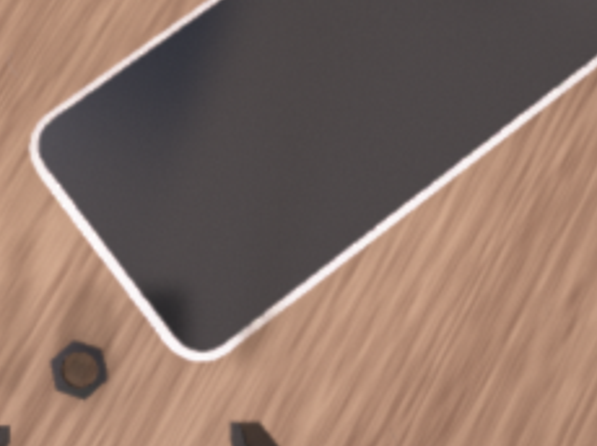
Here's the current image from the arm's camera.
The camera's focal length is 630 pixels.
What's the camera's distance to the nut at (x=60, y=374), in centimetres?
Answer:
14.1
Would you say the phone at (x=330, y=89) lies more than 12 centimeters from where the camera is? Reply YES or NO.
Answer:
YES
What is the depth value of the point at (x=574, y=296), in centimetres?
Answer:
18.7
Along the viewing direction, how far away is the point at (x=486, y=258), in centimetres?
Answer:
18.2
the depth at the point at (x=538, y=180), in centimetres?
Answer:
19.0
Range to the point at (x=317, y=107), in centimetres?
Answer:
16.8
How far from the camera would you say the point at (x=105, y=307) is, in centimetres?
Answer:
15.3
